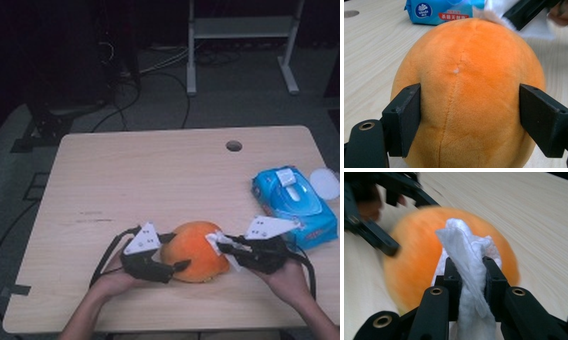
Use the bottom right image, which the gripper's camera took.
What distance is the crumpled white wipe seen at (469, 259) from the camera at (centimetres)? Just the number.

8.4

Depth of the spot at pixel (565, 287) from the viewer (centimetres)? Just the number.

19.8

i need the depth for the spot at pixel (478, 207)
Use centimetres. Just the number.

32.5

